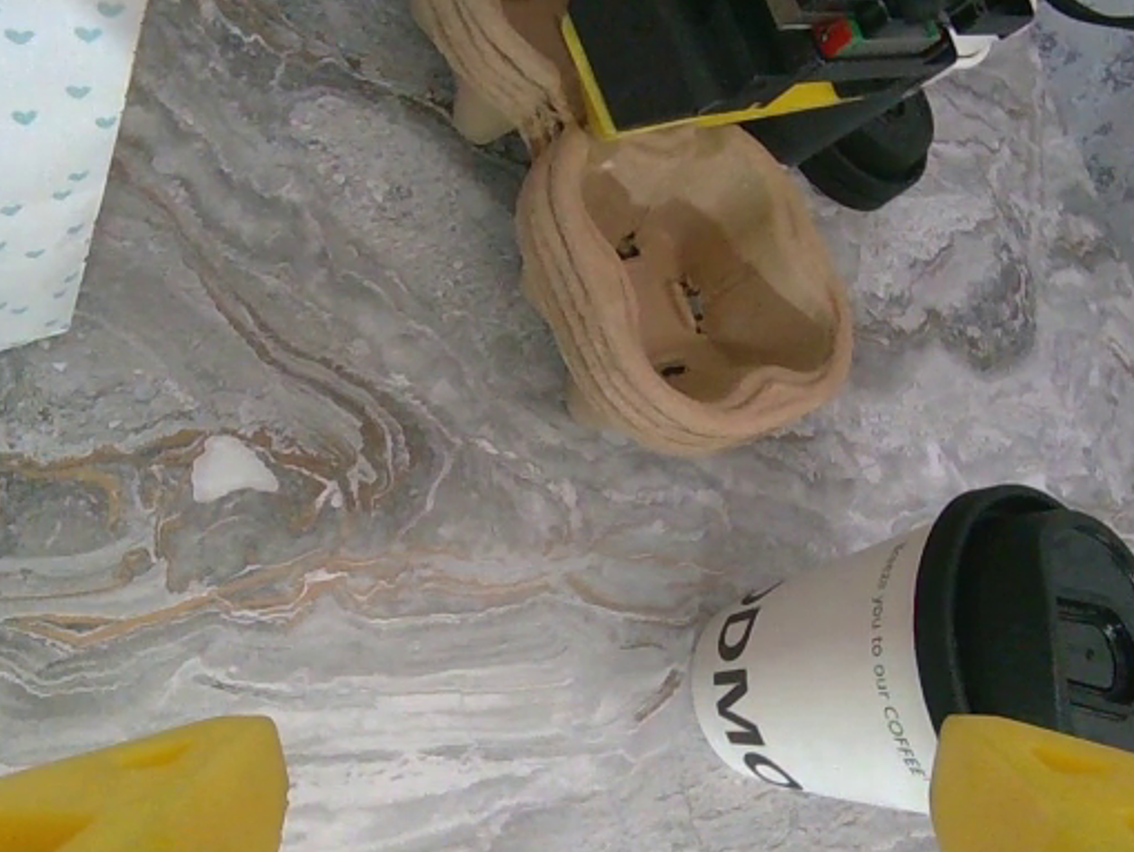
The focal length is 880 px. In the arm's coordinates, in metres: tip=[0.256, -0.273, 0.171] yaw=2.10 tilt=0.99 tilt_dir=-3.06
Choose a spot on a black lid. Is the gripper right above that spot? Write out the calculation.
Black lid: at (1041, 626)
Spot straight below the gripper: (263, 790)
Gap right in the image ≈ 0.130 m
Gap up in the image ≈ 0.033 m
Image right, in the arm's axes = (cos(yaw), sin(yaw)) = (cos(2.10), sin(2.10)) = (-0.505, 0.863)
Image up, in the arm's axes = (-sin(yaw), cos(yaw)) = (-0.863, -0.505)
Move = gap right × image right + gap up × image up = 0.130 × (-0.505, 0.863) + 0.033 × (-0.863, -0.505) = (-0.094, 0.096) m
New position = tip + move = (0.256, -0.273) + (-0.094, 0.096) = (0.162, -0.177) m
Distance to move = √((-0.094)² + 0.096²) = 0.134 m
Lined up (within 0.02 m)? 0.134 ≥ 0.02, so no
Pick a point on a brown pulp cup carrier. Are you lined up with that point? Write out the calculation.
Brown pulp cup carrier: at (690, 296)
Spot straight below the gripper: (263, 790)
Gap right in the image ≈ 0.118 m
Gap up in the image ≈ 0.166 m
Image right, in the arm's axes = (cos(yaw), sin(yaw)) = (cos(2.10), sin(2.10)) = (-0.505, 0.863)
Image up, in the arm's axes = (-sin(yaw), cos(yaw)) = (-0.863, -0.505)
Move = gap right × image right + gap up × image up = 0.118 × (-0.505, 0.863) + 0.166 × (-0.863, -0.505) = (-0.203, 0.018) m
New position = tip + move = (0.256, -0.273) + (-0.203, 0.018) = (0.053, -0.255) m
Distance to move = √((-0.203)² + 0.018²) = 0.204 m
Lined up (within 0.02 m)? 0.204 ≥ 0.02, so no
